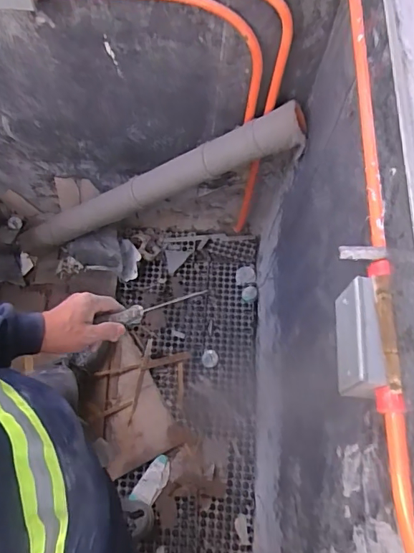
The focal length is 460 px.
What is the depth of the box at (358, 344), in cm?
50.7
